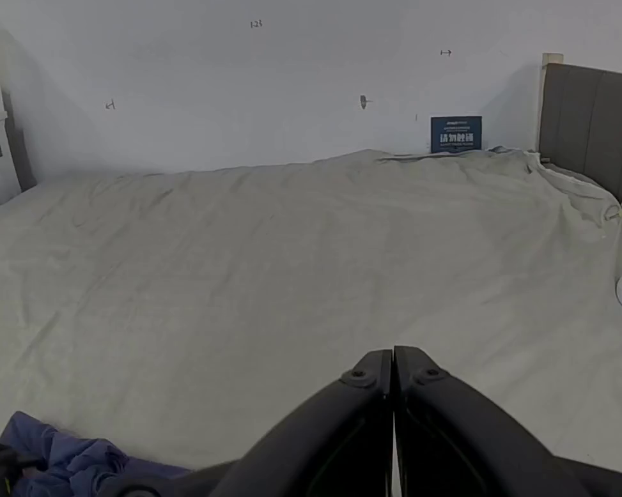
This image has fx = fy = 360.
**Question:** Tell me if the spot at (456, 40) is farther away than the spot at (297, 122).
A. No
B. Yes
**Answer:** A.

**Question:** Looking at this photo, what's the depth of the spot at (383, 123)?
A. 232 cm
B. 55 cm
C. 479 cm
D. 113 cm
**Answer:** D.

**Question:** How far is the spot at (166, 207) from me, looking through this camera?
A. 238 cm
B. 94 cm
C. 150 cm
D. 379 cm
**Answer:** B.

